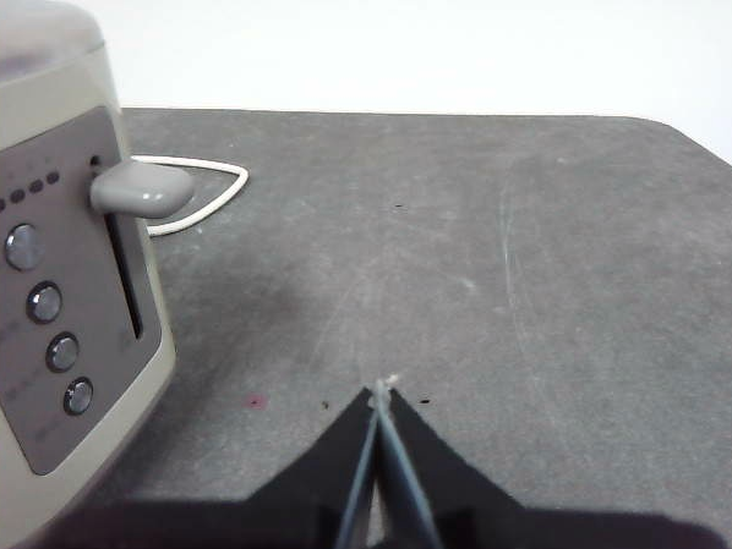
fingertips to the button near <23, 243> (cm)	12.4
